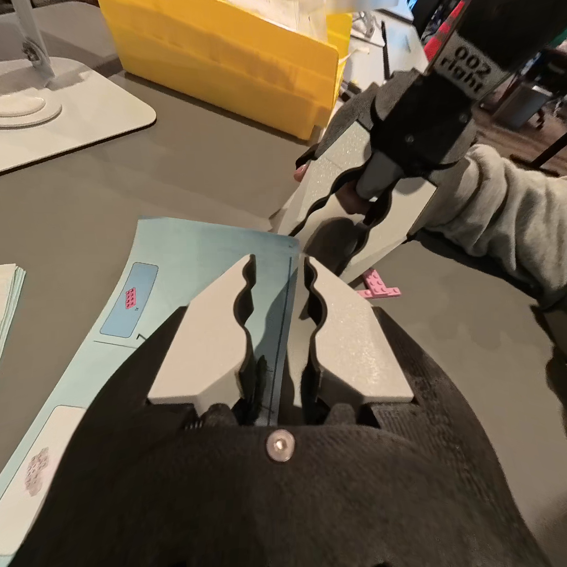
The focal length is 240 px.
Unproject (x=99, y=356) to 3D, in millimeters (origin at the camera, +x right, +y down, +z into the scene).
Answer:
(-111, 44, 143)

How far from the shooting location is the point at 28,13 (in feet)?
0.747

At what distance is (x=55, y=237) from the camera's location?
0.177 m

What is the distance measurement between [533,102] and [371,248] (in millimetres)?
4587

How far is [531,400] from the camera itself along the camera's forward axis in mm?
203

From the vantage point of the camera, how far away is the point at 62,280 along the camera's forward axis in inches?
6.38

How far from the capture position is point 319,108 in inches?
11.70

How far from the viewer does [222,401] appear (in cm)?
6.7

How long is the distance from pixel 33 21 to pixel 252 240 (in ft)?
1.003

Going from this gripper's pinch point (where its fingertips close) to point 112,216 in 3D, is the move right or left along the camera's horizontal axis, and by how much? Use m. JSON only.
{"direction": "left", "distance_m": 0.143}

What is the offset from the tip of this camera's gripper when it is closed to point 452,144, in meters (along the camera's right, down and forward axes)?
(0.114, -0.078, 0.008)

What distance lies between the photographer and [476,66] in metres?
0.139

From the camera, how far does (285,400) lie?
0.156 m

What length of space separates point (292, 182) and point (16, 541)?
0.317m

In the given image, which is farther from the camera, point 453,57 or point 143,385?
point 453,57

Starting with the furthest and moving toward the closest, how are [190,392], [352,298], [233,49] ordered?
1. [233,49]
2. [352,298]
3. [190,392]

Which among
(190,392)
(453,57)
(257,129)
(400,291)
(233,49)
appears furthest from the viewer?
(257,129)

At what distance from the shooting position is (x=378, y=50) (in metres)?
0.748

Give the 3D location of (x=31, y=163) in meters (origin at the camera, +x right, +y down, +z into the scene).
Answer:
(-0.219, -0.104, 0.206)

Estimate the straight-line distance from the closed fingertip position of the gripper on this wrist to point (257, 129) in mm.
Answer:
264

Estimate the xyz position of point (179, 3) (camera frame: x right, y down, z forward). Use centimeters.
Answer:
(-10.9, -29.4, 24.9)

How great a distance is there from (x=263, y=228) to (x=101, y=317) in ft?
0.485

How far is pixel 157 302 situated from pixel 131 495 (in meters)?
0.143

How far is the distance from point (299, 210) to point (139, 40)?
0.332 metres

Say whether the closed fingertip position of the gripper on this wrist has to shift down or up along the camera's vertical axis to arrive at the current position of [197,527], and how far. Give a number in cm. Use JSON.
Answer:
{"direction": "down", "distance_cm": 5.6}

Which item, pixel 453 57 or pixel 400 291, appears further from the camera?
pixel 400 291

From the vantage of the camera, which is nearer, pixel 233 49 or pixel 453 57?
pixel 453 57
